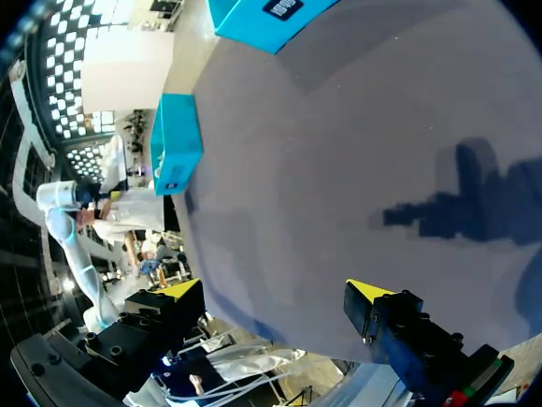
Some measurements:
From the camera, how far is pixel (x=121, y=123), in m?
5.518 m from the camera.
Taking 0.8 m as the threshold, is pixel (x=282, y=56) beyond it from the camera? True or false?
false
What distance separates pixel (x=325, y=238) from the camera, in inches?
12.2 in or so.
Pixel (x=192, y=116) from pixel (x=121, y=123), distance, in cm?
The distance is about 790.5 cm.
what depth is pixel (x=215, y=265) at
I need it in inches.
Looks like 27.4 in.
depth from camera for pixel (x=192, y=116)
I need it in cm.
I'd estimate 64.8 cm.
